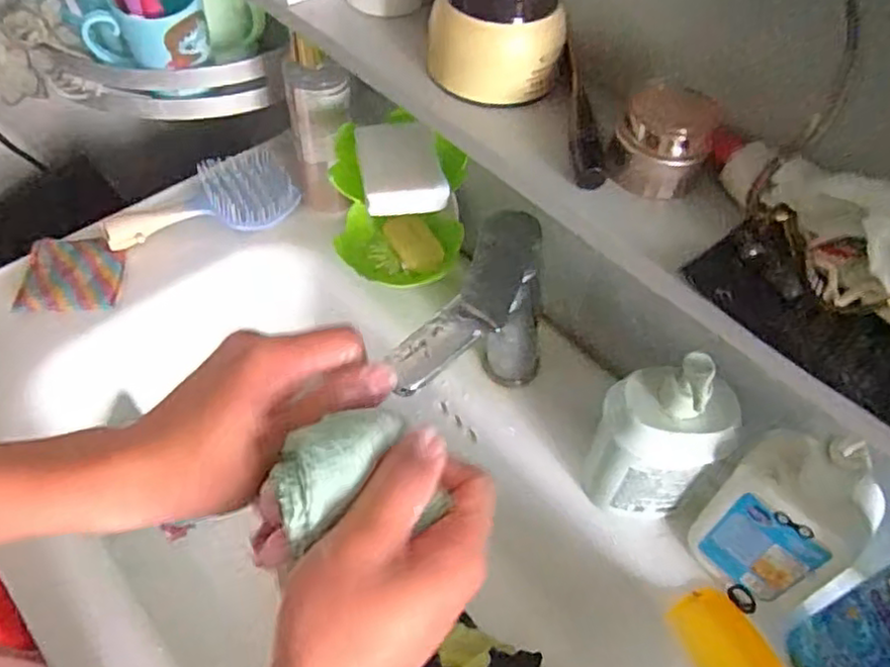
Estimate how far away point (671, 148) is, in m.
0.347
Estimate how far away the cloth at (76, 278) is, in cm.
65.3
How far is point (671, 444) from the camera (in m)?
0.463
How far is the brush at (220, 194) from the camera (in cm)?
70.5
